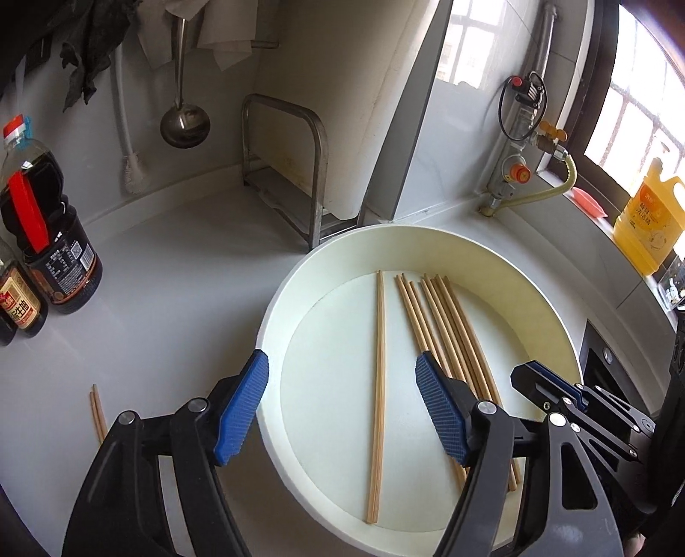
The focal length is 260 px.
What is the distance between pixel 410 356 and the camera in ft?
0.728

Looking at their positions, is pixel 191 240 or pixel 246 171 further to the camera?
pixel 246 171

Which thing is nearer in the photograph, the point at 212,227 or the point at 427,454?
the point at 427,454

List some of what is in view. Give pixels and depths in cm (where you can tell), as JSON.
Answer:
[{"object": "metal rack", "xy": [296, 180], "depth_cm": 29.1}, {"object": "round white tray", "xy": [274, 309], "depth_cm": 16.7}, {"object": "yellow detergent jug", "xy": [651, 223]}, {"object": "hanging ladle", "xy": [184, 120], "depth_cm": 23.5}]

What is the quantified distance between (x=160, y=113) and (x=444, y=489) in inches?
20.70

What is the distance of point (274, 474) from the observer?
162 millimetres

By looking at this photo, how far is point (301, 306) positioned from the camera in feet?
0.714

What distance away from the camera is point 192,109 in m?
0.237

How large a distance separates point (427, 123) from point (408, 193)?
0.311ft

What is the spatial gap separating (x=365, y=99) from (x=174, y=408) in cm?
31.5

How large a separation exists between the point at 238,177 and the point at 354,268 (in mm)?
291

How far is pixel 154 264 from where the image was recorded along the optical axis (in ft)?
0.902

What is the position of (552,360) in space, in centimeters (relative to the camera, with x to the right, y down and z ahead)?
(22.0, 7.8, 20.3)

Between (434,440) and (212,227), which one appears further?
(212,227)

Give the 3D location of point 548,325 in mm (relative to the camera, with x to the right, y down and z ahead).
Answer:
(218, 41, 213)

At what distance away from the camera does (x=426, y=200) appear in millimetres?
345

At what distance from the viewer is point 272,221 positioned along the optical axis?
35.5cm

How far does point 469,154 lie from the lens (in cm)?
33.3
